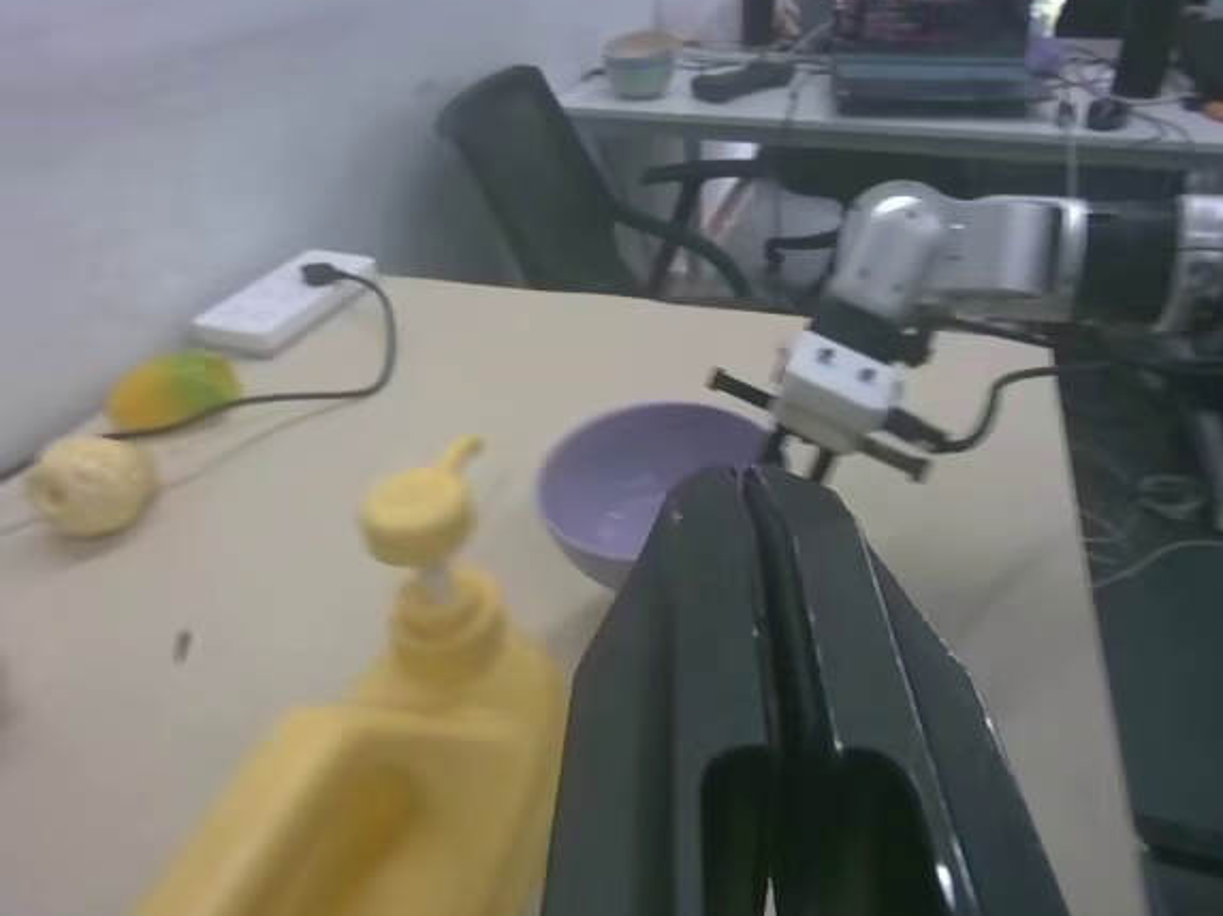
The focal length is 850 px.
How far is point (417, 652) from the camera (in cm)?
26.4
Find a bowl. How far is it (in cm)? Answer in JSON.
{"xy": [637, 60], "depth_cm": 143.0}
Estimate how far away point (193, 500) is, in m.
0.580
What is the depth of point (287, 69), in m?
0.823
